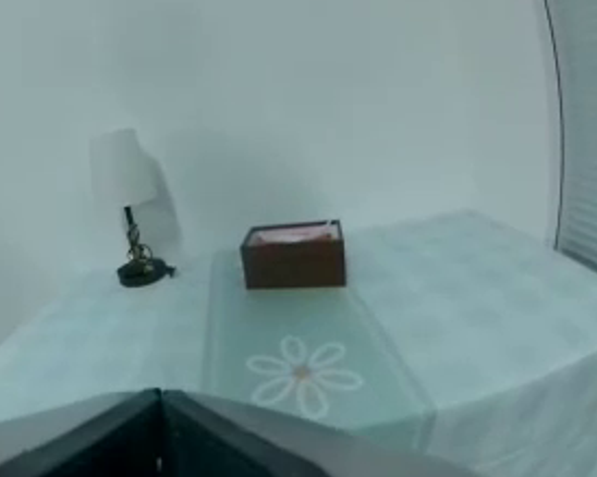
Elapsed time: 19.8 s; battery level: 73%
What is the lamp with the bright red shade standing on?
The lampshade is white, not red; it stands on the cloth-covered surface.

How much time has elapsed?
The elapsed time is 19.8 s.

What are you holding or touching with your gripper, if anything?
Nothing that can be seen.

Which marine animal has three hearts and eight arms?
An octopus.

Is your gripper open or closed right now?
It looks closed.

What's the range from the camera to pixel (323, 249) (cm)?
64.5

